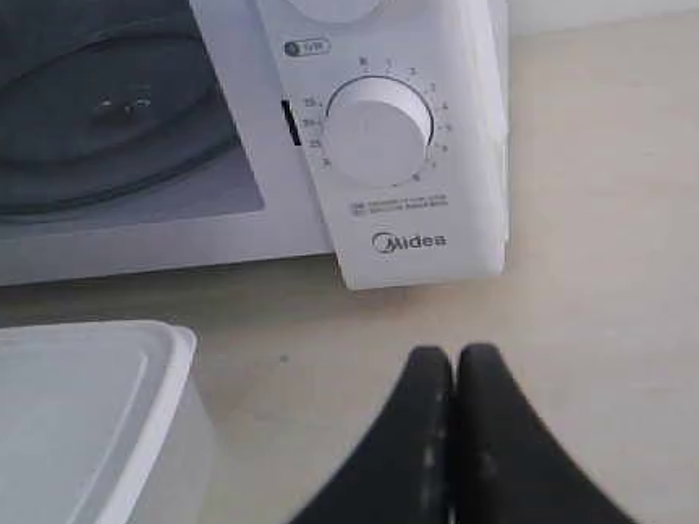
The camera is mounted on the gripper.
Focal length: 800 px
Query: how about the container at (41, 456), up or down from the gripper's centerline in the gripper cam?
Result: Down
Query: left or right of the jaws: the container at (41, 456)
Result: Left
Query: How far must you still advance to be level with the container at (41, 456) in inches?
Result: 6 inches
